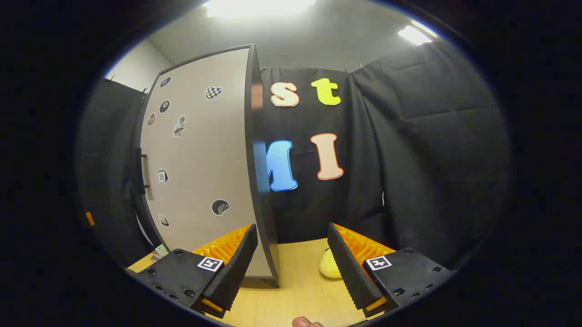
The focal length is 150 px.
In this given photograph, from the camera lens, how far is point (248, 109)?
295 millimetres

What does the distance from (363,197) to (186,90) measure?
0.96 meters

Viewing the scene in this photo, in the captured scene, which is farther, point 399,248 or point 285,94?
point 285,94

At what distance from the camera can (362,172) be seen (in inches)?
30.19

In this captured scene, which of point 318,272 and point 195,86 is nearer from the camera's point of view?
point 195,86

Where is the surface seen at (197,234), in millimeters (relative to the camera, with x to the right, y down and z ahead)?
(-254, 204, 290)

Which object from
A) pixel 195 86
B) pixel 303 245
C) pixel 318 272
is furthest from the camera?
pixel 303 245

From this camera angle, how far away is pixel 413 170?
48.5 centimetres

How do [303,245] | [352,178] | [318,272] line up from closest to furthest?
[318,272], [303,245], [352,178]

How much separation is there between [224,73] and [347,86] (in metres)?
0.92

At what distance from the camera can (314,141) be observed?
90.7cm

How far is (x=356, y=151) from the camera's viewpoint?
2.574ft

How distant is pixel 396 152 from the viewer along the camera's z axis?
570 mm

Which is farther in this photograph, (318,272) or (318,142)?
(318,142)

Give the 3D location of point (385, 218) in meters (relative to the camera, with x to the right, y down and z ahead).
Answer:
(0.511, 0.317, 0.629)

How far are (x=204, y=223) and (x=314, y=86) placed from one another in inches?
43.89

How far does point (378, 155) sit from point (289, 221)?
0.74 metres

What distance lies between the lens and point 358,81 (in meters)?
0.74

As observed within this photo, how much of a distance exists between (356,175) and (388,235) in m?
0.45

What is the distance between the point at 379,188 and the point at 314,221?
514 millimetres

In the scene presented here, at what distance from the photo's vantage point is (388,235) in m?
0.57

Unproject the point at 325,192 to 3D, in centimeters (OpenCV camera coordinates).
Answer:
(22.6, 19.4, 93.3)

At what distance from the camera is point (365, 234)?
68.4 centimetres
